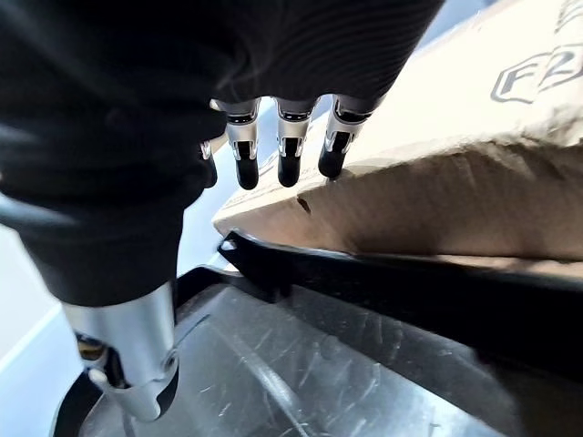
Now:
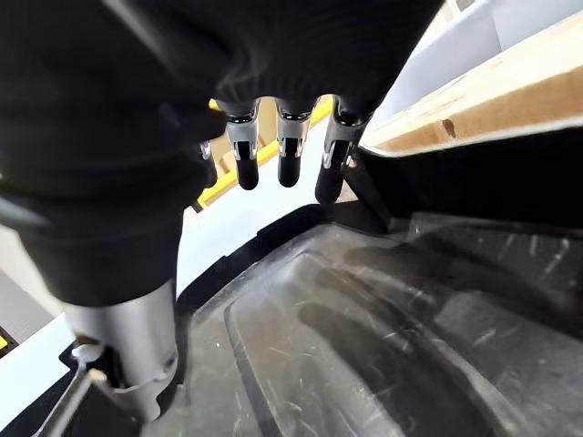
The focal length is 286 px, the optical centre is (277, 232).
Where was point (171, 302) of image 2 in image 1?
on the gripper
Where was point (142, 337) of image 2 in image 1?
on the gripper
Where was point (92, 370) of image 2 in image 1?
on the gripper
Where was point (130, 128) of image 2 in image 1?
on the gripper
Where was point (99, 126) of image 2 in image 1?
on the gripper
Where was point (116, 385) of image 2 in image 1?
on the gripper
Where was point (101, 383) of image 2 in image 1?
on the gripper
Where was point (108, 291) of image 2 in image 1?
on the gripper
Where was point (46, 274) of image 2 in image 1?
on the gripper
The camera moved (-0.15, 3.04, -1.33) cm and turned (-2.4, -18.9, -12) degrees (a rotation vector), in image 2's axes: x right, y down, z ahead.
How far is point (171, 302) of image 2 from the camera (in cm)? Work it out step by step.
Same point in image 1: it moves with the camera, so can't triangulate
Depth by eye ≈ 7.8 cm
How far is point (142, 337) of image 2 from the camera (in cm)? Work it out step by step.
Same point in image 1: it moves with the camera, so can't triangulate
Depth by eye ≈ 7.3 cm
